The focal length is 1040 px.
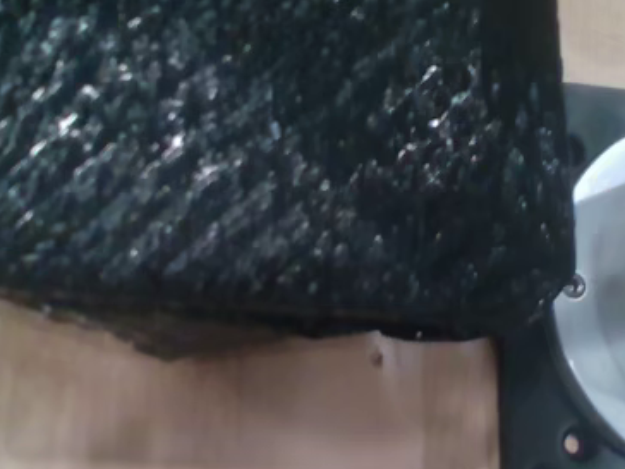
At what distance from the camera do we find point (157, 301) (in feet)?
0.716

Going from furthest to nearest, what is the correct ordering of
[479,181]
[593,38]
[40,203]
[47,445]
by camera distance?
[593,38], [47,445], [479,181], [40,203]

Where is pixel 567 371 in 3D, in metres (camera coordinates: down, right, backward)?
(0.043, 0.079, -0.322)

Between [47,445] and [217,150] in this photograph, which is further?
[47,445]

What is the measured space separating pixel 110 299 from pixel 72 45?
53 mm

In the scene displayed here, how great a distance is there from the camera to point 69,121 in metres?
0.217

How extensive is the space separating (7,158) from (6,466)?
4.45 inches

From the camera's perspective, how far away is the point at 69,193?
0.702 feet

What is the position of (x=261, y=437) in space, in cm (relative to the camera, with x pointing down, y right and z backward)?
(6.0, -1.5, -30.8)

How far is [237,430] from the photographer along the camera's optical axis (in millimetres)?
307

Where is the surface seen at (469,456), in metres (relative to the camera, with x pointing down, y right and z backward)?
(0.069, 0.049, -0.322)

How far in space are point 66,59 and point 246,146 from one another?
41 mm

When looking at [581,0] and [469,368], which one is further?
[581,0]

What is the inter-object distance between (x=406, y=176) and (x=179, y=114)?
0.169 feet

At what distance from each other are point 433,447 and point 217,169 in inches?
5.44

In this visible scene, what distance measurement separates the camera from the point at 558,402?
327 mm

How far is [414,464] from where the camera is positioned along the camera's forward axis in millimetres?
317

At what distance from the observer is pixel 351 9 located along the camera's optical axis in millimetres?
241

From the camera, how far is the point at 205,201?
8.65 inches

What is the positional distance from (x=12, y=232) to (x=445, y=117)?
0.098 meters

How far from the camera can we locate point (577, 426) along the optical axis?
1.074 feet

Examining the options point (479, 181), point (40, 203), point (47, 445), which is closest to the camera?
point (40, 203)

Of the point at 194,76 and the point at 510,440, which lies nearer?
the point at 194,76
